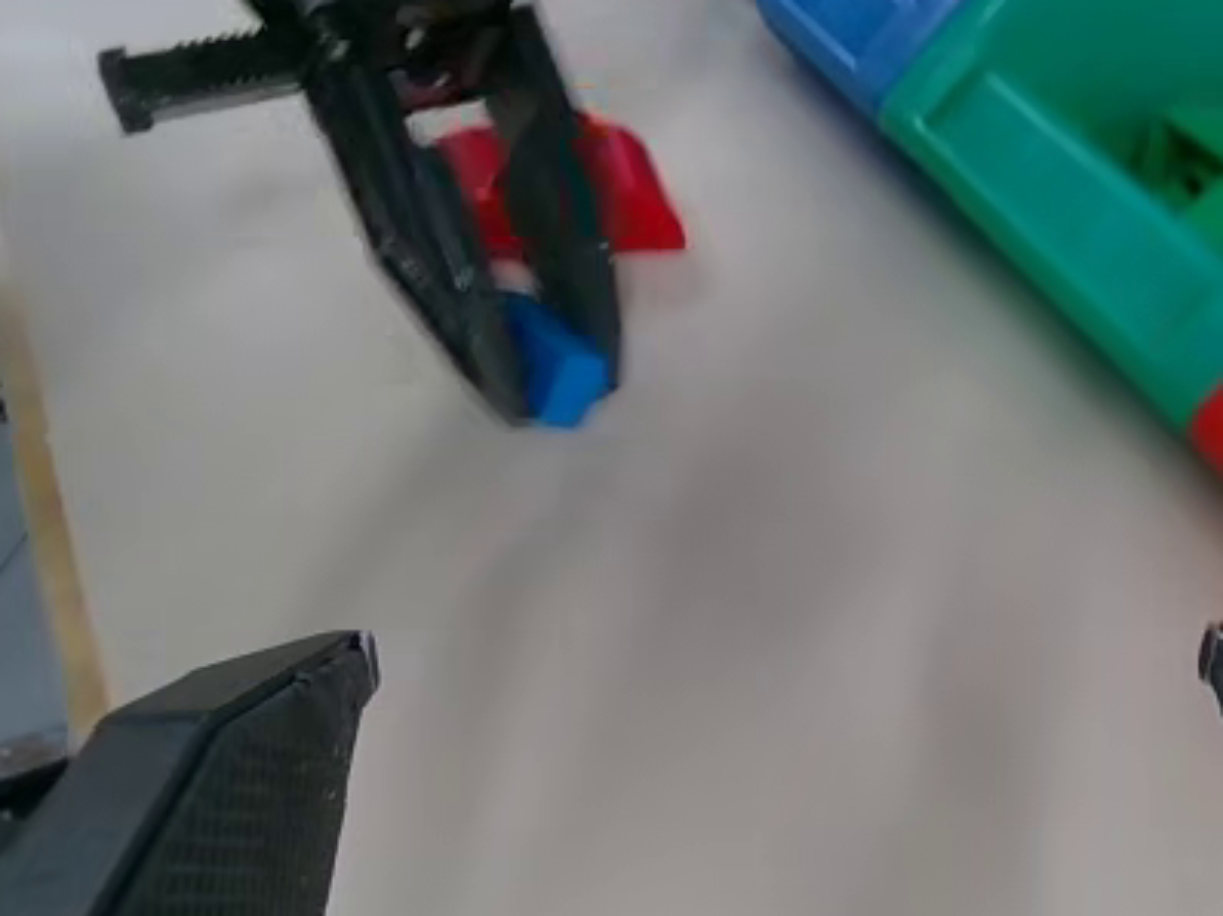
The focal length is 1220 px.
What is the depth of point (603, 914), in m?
0.18
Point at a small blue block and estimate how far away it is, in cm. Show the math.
Location: (566, 373)
Opposite edges: (551, 315), (579, 425)
Apparent size = √((579 − 551)² + (425 − 315)²) = 114 px
Physical size ≈ 2.3 cm
Distance = focal length × physical size ÷ apparent size = 1220 × 2.3 ÷ 114 = 24.6 cm
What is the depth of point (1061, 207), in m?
0.27
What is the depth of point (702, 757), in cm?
20.6
